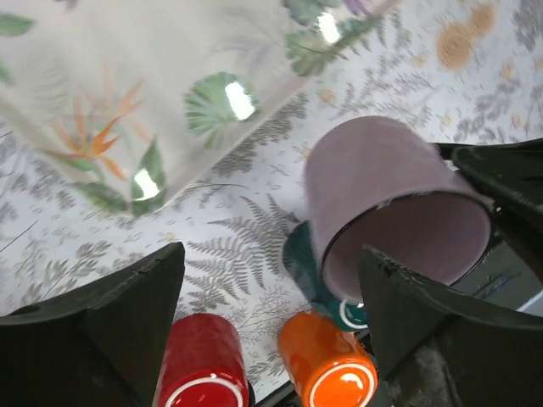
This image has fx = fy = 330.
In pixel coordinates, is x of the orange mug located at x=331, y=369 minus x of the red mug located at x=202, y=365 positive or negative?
positive
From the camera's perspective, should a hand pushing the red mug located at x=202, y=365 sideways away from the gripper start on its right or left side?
right
